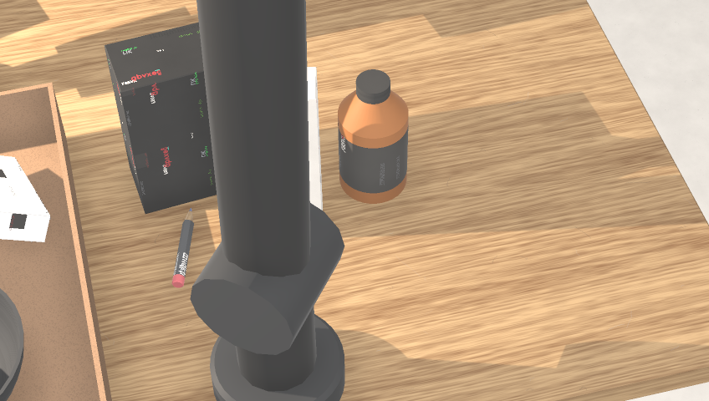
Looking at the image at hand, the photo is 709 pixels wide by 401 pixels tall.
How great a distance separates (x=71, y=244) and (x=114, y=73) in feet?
0.578

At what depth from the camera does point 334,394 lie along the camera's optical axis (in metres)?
1.073

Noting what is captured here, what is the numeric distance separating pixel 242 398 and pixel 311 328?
0.276 ft

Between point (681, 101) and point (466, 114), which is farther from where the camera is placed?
point (681, 101)

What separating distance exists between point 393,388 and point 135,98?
0.324 meters

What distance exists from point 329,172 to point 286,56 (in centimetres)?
47.3

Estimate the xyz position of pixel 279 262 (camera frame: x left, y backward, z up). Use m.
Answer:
(0.053, -0.936, -0.044)

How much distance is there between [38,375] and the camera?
1112 mm

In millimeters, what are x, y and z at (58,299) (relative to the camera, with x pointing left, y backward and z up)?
(258, -1162, -86)

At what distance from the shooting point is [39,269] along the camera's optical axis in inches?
46.61

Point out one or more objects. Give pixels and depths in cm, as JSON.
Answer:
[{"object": "pencil", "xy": [183, 251], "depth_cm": 118.7}, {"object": "box", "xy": [164, 115], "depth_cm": 114.3}]

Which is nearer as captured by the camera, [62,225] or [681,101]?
[62,225]

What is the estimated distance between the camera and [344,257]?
1193 mm

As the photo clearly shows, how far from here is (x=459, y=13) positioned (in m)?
1.401

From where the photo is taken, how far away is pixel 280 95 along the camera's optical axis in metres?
0.811

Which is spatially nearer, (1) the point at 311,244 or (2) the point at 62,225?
(1) the point at 311,244

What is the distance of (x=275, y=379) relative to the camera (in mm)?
1049

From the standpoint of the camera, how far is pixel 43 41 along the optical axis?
4.529 ft
